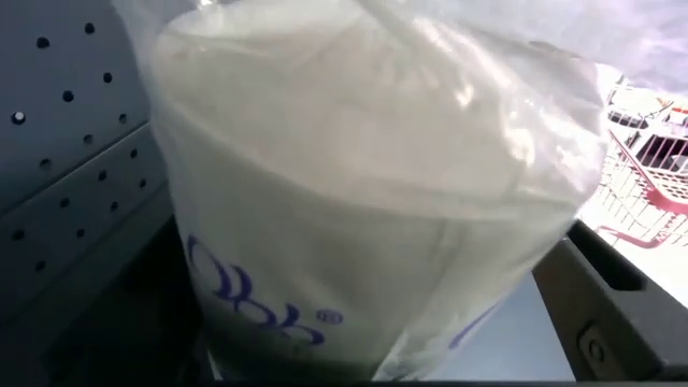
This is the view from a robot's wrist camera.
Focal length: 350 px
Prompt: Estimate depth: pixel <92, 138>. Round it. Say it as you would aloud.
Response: Twenty centimetres.

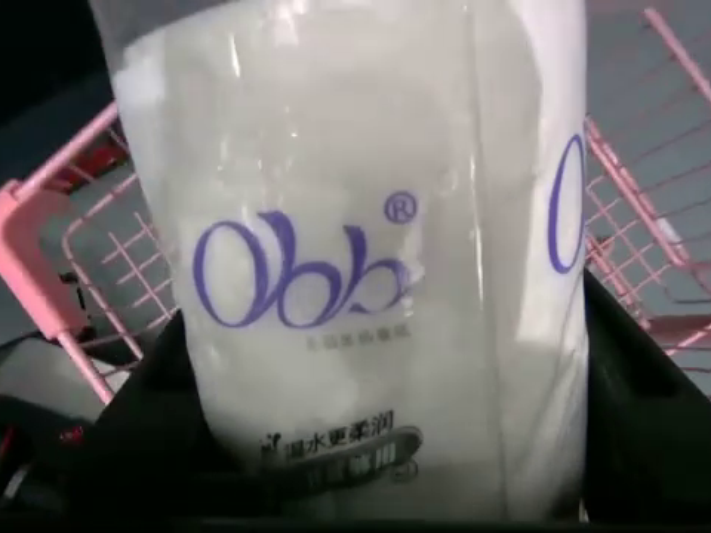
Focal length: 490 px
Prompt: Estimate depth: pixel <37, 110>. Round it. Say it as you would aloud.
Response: Eighty-eight centimetres.

